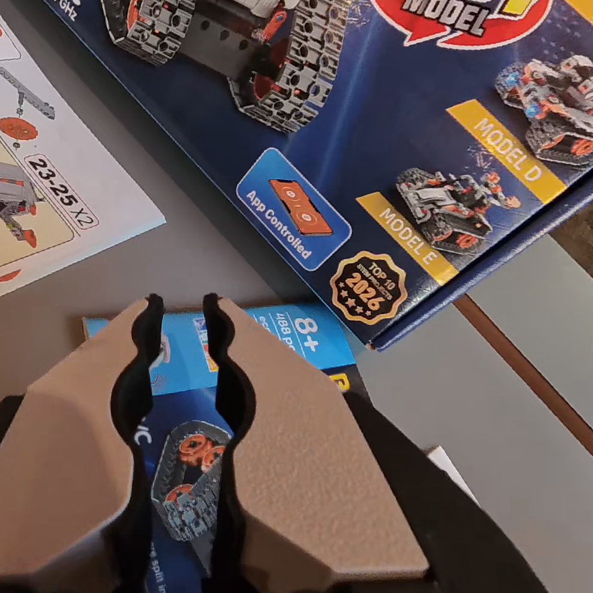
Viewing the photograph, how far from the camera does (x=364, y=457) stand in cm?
8.3

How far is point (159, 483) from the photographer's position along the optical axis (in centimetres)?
15.6

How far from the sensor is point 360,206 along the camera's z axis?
21.2 cm

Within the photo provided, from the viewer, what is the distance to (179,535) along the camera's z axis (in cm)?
15.0

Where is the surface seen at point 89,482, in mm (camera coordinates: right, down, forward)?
(-33, 30, 68)

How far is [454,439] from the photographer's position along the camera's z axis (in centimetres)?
25.6

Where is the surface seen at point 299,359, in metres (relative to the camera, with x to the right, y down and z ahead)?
(-0.001, 0.014, 0.107)

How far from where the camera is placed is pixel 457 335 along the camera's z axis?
0.31m

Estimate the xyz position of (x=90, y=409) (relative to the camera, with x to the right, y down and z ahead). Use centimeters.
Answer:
(-3.9, 2.2, 8.3)

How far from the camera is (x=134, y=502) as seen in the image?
67mm

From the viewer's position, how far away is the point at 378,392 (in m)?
0.24

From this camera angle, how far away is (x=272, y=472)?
7.7 cm
